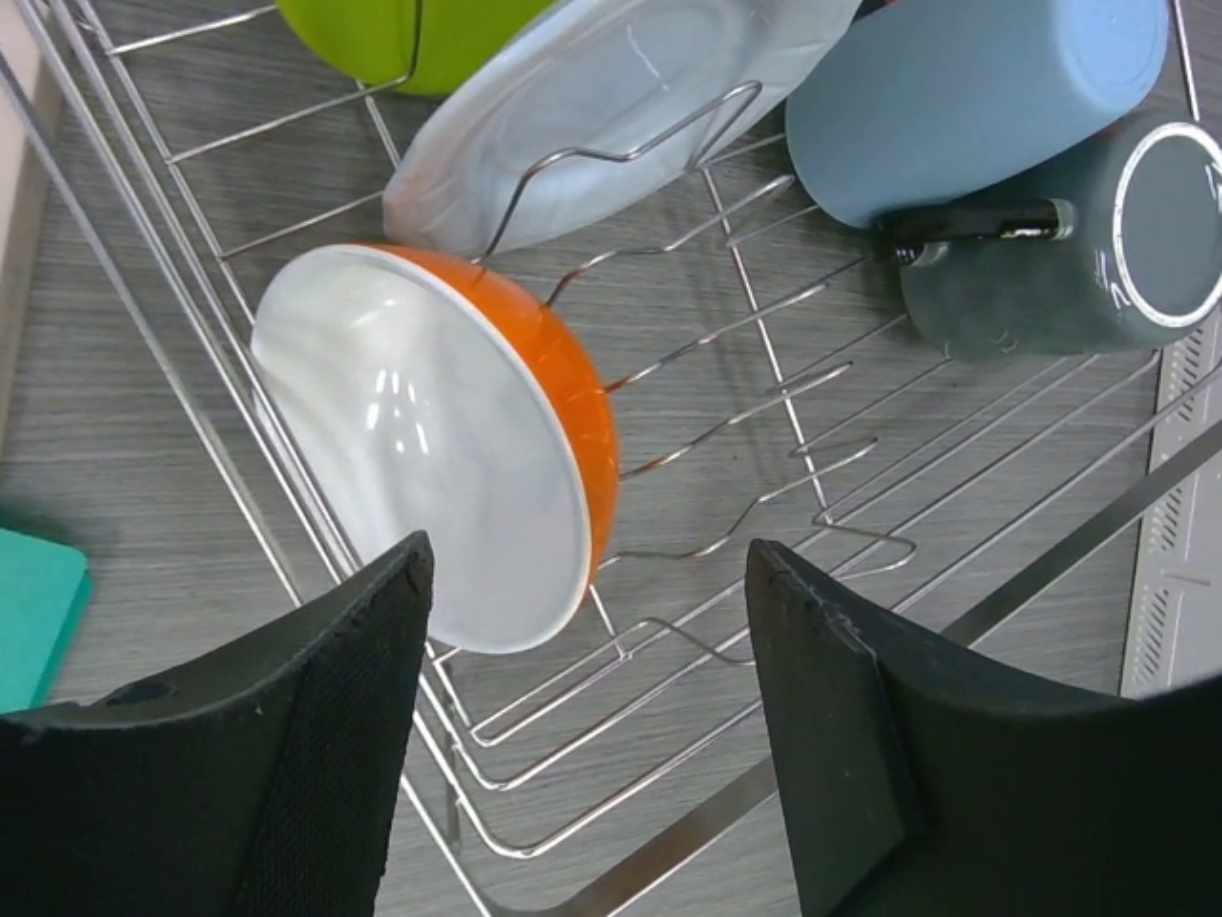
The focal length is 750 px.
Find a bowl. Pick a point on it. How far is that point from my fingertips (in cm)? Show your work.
Where the fingertips would meet: pixel (596, 554), depth: about 14.9 cm
Bowl: pixel (443, 405), depth: about 20.2 cm
Forward = object depth - fingertip depth = 20.2 - 14.9 = 5.3 cm
Right of the fingertips: about -4.2 cm
Down from the fingertips: about -3.3 cm
Total distance = sqrt(forward^2 + right^2 + down^2) = sqrt(5.3^2 + (-4.2)^2 + (-3.3)^2) = 7.5 cm
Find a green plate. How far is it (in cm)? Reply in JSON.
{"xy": [371, 39], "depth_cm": 20.6}
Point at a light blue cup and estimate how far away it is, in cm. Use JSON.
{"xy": [944, 96], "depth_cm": 22.9}
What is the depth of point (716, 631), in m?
0.339
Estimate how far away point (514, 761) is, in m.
0.307
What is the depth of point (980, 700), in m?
0.067
